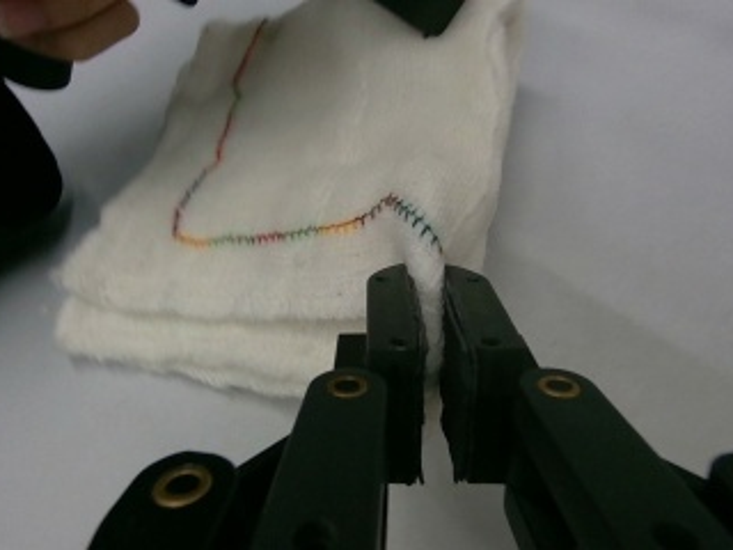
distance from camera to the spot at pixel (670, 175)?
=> Roughly 135mm from the viewpoint.
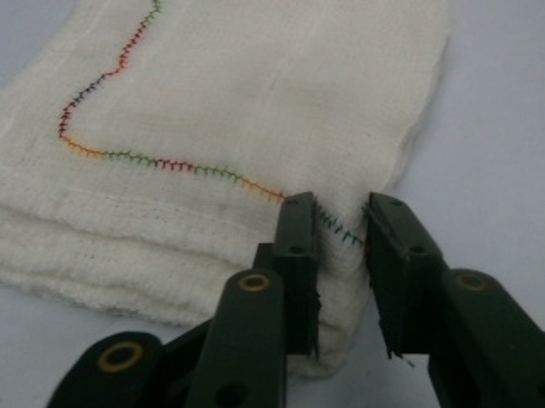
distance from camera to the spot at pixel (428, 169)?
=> Roughly 126mm from the viewpoint.
